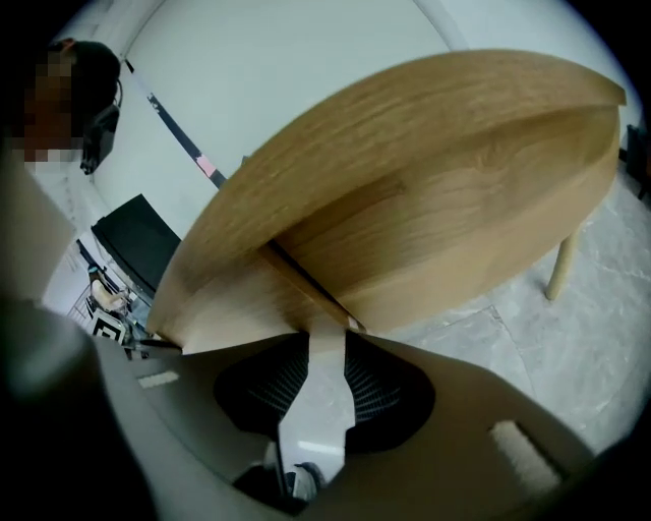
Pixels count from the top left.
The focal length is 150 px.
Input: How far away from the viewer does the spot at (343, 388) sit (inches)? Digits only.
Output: 13.9
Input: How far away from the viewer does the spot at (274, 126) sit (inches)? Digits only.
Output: 27.8
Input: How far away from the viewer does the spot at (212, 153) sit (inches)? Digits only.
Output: 30.9
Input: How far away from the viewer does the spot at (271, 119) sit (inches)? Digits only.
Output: 26.6
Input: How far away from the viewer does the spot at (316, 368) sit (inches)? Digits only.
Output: 16.7
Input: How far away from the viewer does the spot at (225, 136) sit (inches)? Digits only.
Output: 28.4
